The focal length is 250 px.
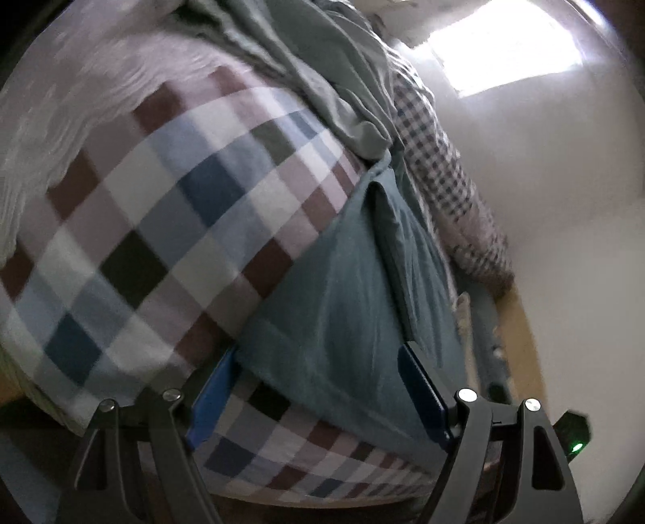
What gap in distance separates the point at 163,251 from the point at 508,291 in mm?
1599

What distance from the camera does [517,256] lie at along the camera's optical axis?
136.6cm

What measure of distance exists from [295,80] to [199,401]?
232 millimetres

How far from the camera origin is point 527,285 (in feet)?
3.903

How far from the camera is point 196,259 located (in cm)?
10.2

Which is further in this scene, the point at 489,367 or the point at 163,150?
the point at 489,367

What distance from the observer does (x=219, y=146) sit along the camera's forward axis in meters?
0.107

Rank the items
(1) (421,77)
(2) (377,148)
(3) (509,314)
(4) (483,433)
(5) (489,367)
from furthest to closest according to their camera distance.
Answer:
1. (3) (509,314)
2. (1) (421,77)
3. (5) (489,367)
4. (2) (377,148)
5. (4) (483,433)

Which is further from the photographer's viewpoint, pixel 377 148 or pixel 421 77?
pixel 421 77

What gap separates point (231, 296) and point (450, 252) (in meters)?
1.210

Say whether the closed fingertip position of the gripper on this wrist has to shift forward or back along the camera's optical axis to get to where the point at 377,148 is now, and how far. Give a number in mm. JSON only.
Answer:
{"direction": "forward", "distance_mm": 100}

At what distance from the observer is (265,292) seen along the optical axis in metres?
0.128

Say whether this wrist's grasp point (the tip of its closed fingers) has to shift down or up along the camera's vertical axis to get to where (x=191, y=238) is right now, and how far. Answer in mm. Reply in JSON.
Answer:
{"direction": "up", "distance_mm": 53}

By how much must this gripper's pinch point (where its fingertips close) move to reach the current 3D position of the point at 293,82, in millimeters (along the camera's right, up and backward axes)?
(-20, 205, -34)

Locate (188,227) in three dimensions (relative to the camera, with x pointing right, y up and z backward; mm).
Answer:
(-57, 23, -98)

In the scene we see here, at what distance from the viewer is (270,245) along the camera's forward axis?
0.426 ft

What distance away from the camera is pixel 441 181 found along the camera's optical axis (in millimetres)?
834

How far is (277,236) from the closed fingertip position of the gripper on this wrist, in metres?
0.062

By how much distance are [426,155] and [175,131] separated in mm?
911

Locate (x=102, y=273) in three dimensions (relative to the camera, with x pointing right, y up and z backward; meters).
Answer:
(-0.081, 0.002, -0.068)

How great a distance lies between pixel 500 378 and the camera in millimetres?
733

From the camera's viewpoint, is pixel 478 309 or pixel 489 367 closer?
pixel 489 367

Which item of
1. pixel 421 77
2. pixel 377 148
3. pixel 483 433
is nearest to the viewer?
pixel 483 433

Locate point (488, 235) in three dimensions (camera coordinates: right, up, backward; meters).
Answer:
(0.825, 0.216, -0.979)

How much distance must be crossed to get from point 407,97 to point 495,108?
2.630ft

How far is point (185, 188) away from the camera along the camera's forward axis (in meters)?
0.096

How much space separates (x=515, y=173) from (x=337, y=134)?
5.158ft
